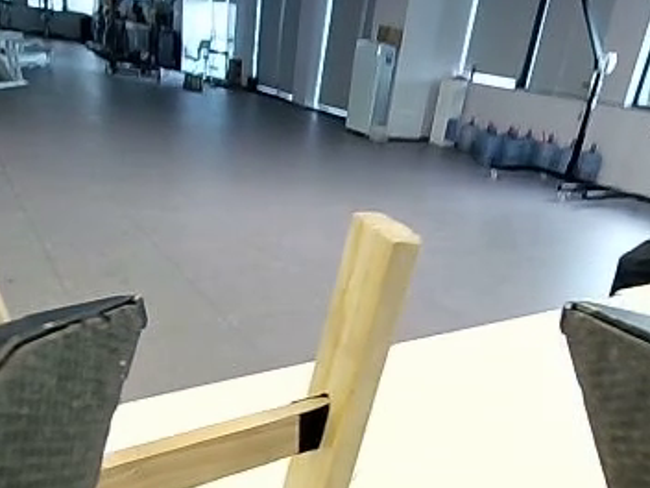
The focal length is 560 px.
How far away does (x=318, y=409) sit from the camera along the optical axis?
23.0 centimetres

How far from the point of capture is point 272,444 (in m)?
0.220

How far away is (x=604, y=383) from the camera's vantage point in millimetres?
79

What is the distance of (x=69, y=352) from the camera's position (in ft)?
0.259

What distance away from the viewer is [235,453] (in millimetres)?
212

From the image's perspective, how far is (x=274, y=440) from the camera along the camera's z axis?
8.68 inches

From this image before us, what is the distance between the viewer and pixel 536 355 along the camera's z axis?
61.0 centimetres

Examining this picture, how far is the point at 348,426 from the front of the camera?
0.235 m
